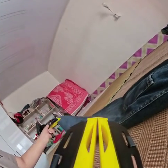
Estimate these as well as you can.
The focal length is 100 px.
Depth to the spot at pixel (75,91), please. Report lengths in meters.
4.315
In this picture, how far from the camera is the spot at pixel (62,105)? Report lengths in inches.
153.0
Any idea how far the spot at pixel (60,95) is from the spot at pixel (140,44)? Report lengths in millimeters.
3407
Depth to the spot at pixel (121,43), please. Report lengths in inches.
102.6
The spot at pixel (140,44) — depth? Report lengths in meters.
2.261
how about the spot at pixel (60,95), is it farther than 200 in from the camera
no
